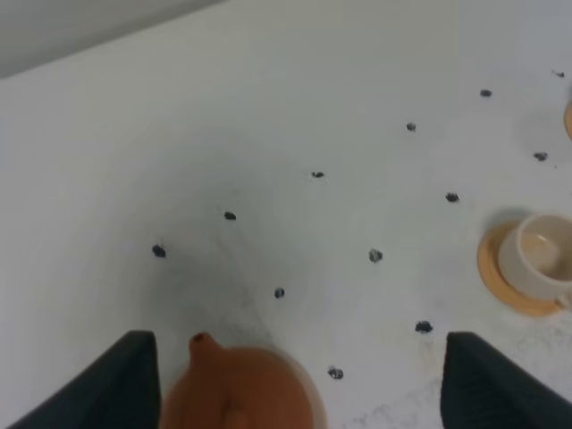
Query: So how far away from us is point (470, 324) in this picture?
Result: Estimated at 14.9 inches.
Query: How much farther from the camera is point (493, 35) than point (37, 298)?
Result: It's 4.4 inches deeper.
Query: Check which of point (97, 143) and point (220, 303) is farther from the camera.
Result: That would be point (97, 143).
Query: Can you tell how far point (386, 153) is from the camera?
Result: About 17.3 inches.
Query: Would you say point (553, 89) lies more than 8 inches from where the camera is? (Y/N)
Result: Y.
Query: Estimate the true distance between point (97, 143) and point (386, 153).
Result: It's about 9.2 inches.
